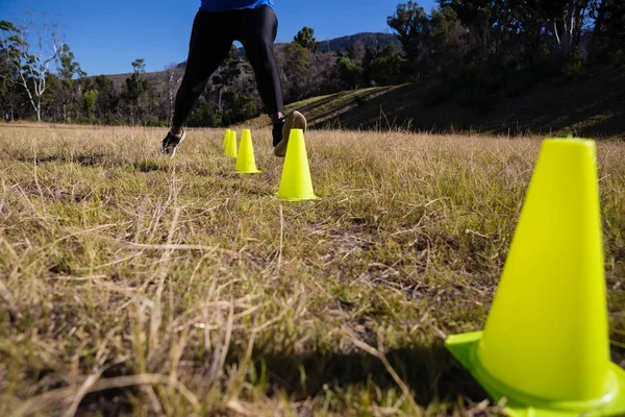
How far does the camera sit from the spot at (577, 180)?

672 millimetres

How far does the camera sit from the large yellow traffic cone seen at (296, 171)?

1489 millimetres

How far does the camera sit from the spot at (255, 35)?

1645 millimetres

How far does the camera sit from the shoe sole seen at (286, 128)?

1624 millimetres

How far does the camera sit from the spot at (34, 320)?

719 millimetres

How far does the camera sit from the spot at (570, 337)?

668 millimetres

